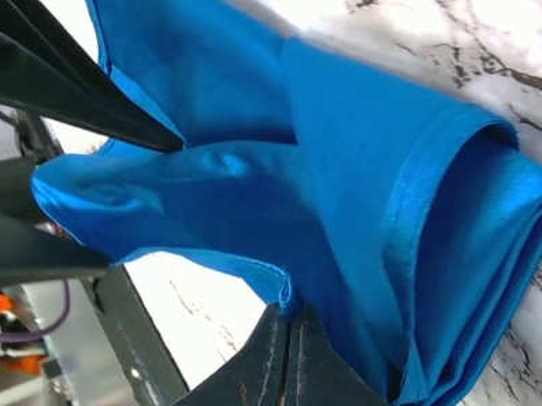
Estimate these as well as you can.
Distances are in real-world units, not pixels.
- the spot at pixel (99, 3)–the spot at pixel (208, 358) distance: 0.192 metres
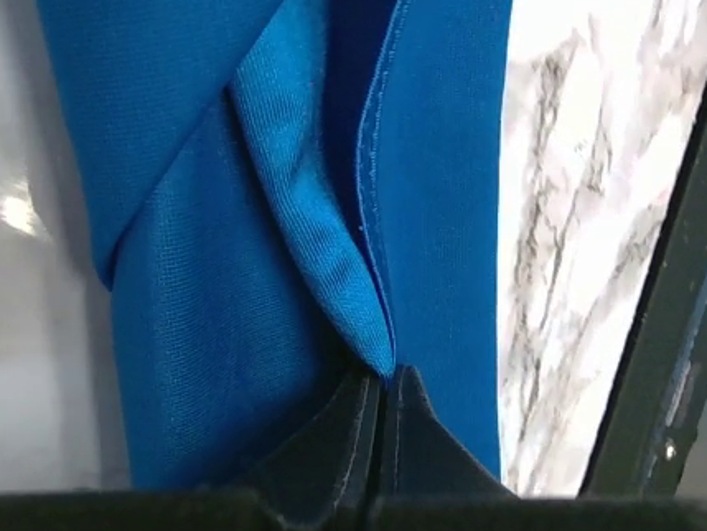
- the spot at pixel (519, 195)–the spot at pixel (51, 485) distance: 0.136 metres
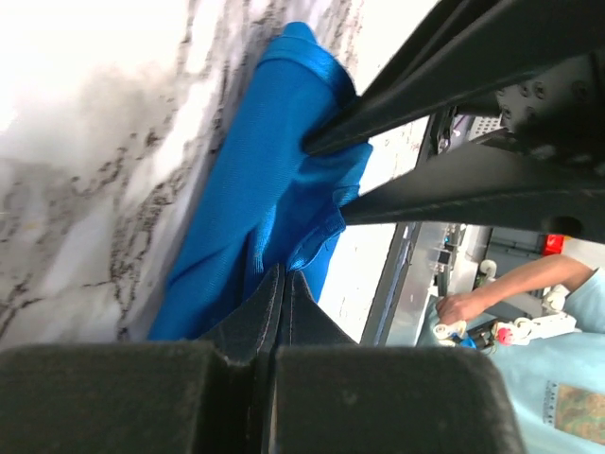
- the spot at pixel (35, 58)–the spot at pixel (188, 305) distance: 0.071 metres
